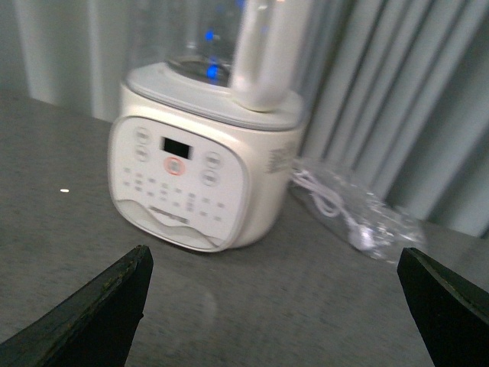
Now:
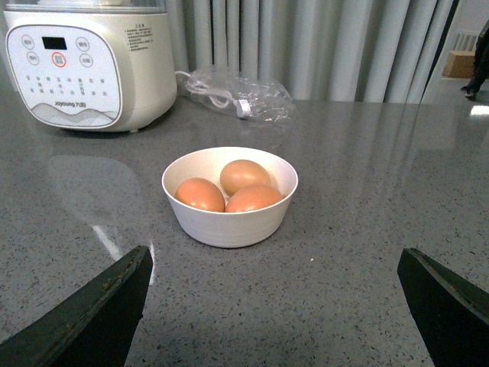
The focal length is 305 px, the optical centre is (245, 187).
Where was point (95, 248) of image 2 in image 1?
out of view
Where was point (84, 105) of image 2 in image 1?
[185, 221]
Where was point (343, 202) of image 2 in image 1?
out of view
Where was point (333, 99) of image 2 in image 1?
[454, 228]
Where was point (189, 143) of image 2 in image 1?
[300, 294]
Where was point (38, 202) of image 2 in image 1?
out of view
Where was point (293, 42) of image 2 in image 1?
[431, 155]
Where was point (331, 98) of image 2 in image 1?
[452, 225]
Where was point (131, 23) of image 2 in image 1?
[279, 142]
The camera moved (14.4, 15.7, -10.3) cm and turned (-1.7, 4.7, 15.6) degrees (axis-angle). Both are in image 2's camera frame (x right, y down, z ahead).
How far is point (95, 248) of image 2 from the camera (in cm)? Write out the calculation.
Same point in image 1: out of view, so can't triangulate
Estimated depth ≈ 25.3 cm
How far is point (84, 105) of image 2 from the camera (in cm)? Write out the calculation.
Same point in image 1: (185, 221)
Lens distortion: small
Corrected for the turn = (185, 221) rotated by (1.7, -4.7, -15.6) degrees = (170, 231)
Disparity in y = 231 − 105 = 126 px
Pixels from centre = 231 − 187 = 44 px
Depth = (focal length × move down − pixels from centre × move ahead) / disparity = (305 × 15.7 − 44 × (-10.3)) / 126 = (4788.5 − (-453.2)) / 126 = 5241.7 / 126 = 41.6 cm
